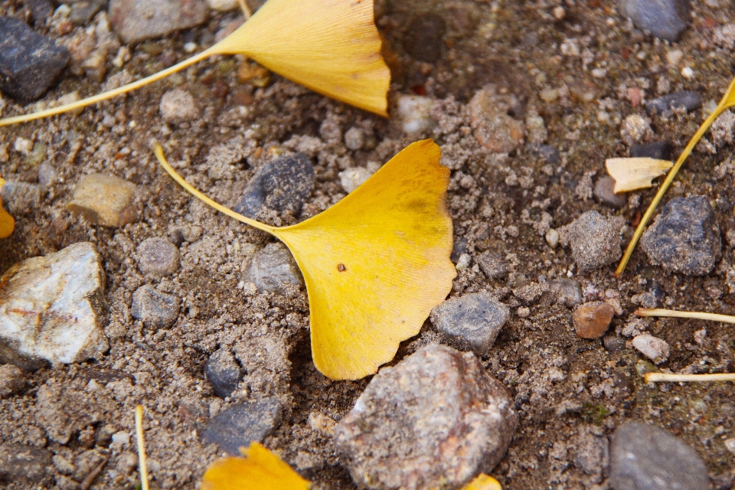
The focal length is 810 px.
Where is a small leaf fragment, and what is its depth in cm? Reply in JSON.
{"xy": [635, 172], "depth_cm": 20.9}
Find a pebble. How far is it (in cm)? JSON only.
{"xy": [243, 425], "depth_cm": 18.4}
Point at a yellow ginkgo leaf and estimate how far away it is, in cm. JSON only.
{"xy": [371, 261], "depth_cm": 19.4}
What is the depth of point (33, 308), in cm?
19.4
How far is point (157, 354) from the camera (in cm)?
19.3
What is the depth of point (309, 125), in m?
0.225
